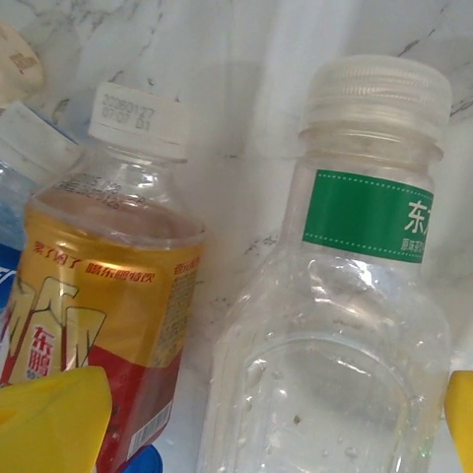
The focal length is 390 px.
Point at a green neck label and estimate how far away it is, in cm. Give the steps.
Location: (369, 216)
Opposite edges: (361, 253), (376, 177)
Size in the image = sqrt((376 - 361)^2 + (253 - 177)^2) = 77 px
Real size: about 1.9 cm
Distance = focal length * real size / size in the image = 390 * 1.9 / 77 = 9.6 cm
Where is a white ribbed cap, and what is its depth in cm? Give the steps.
Location: (360, 89)
Opposite edges: (376, 124), (383, 57)
Size in the image = sqrt((383 - 376)^2 + (124 - 57)^2) = 67 px
Real size: about 1.7 cm
Distance = focal length * real size / size in the image = 390 * 1.7 / 67 = 9.9 cm
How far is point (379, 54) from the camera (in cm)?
12.7
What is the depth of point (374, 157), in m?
0.100
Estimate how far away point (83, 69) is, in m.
0.163
